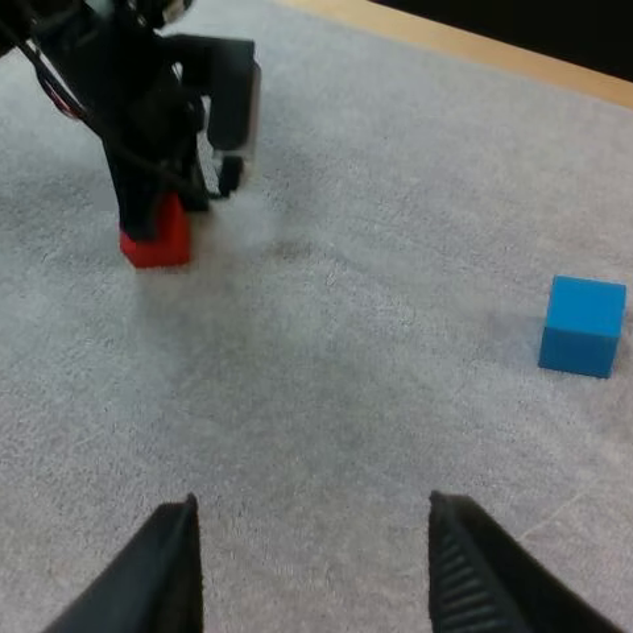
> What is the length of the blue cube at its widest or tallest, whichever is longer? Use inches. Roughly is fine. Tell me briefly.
2 inches, roughly.
